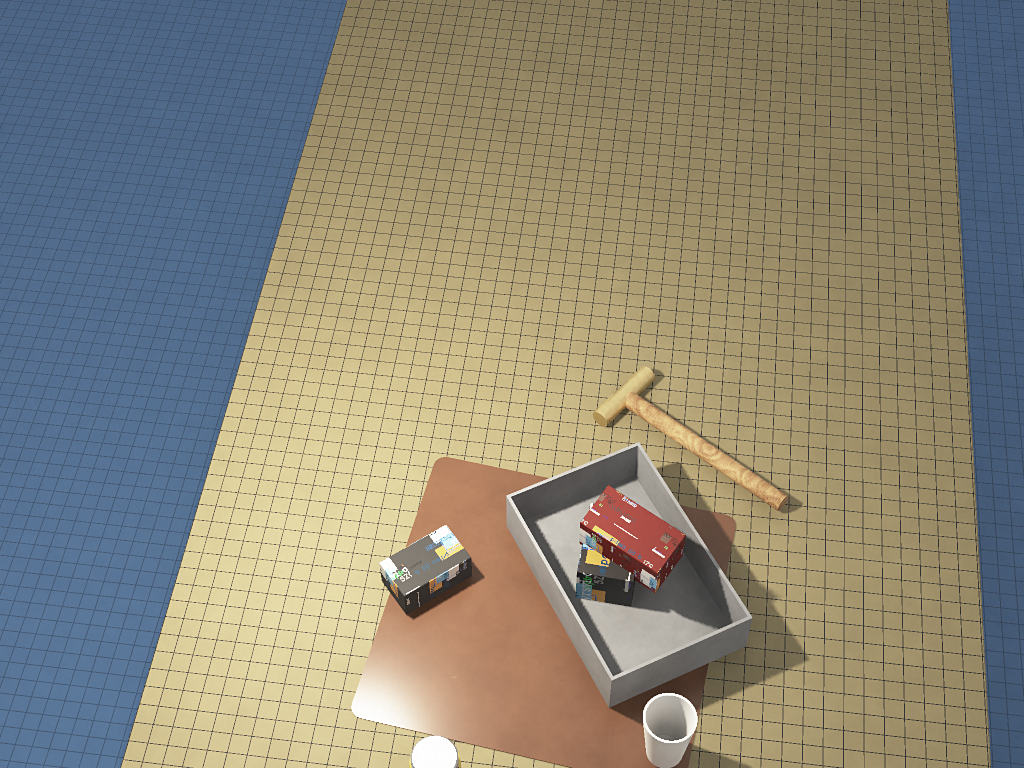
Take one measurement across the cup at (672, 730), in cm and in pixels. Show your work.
Real size ≈ 6.4 cm
Opposite edges: (644, 730), (694, 730)
Size in the image = 694 − 644 = 50 px
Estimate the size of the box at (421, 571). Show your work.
Real size ≈ 11.2 cm
Opposite edges: (389, 590), (463, 547)
Size in the image = √((463 − 389)² + (590 − 547)²) = 86 px
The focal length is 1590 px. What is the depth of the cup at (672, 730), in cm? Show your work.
Distance = focal length × real size ÷ size in the image = 1590 × 6.4 ÷ 50 = 203.5 cm
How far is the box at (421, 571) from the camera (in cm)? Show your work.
Distance = focal length × real size ÷ size in the image = 1590 × 11.2 ÷ 86 = 207.1 cm
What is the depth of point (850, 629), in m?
2.078
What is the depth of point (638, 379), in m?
2.295
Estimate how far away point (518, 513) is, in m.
2.098
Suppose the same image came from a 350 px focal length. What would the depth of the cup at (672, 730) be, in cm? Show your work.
Distance = focal length × real size ÷ size in the image = 350 × 6.4 ÷ 50 = 44.8 cm
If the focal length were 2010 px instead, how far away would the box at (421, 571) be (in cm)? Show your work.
Distance = focal length × real size ÷ size in the image = 2010 × 11.2 ÷ 86 = 261.8 cm
